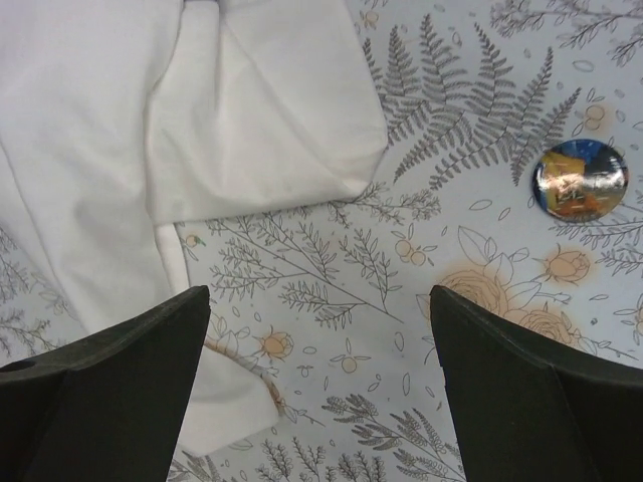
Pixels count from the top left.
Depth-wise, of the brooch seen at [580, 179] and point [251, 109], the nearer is the brooch seen at [580, 179].
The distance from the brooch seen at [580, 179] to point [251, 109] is 20 centimeters.
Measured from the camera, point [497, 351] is 9 centimeters away.
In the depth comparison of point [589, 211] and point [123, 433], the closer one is point [123, 433].
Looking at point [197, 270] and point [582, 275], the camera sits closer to point [582, 275].
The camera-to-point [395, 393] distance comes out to 23 centimeters.
